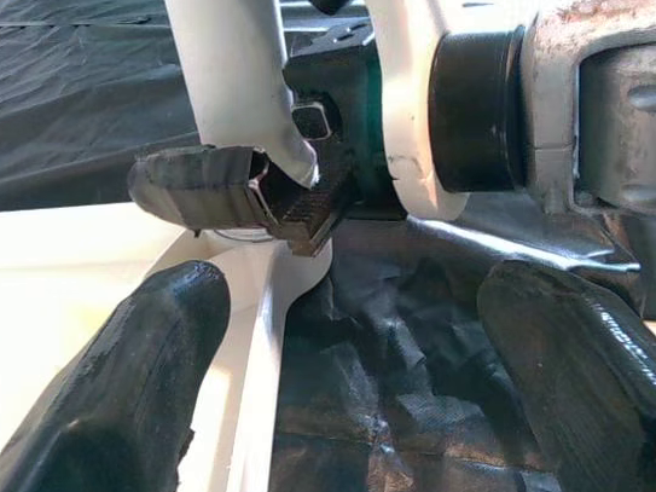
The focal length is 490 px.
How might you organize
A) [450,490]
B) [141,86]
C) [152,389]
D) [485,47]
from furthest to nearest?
1. [141,86]
2. [450,490]
3. [485,47]
4. [152,389]

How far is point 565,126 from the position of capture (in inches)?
4.19

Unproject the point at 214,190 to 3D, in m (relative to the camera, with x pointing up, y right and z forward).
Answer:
(0.017, -0.035, 0.152)

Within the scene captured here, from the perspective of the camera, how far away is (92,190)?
27.5 cm

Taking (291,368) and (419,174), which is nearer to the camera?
(419,174)

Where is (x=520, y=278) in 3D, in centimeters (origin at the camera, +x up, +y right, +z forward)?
(-0.6, 3.4, 8.7)

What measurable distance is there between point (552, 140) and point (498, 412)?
0.088 metres

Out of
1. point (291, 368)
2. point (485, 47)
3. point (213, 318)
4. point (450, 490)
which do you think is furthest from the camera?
point (291, 368)

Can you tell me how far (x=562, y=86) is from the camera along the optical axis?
102mm

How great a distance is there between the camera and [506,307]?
0.091 m

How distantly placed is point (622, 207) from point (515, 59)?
3.9 centimetres

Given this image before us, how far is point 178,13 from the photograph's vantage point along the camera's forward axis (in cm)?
15.0

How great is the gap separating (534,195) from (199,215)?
9.4cm

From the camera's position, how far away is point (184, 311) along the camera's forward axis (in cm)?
8.0

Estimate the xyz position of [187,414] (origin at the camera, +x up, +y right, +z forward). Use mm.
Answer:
(-27, -23, 79)

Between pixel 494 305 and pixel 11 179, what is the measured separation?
0.990 ft

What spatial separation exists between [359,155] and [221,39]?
56 mm

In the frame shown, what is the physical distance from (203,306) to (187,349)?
0.011 m

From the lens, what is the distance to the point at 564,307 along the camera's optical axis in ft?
0.245

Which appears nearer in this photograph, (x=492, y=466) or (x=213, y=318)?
(x=213, y=318)

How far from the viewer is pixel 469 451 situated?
147 millimetres

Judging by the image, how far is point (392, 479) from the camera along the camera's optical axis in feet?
0.471

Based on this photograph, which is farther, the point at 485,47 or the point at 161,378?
the point at 485,47
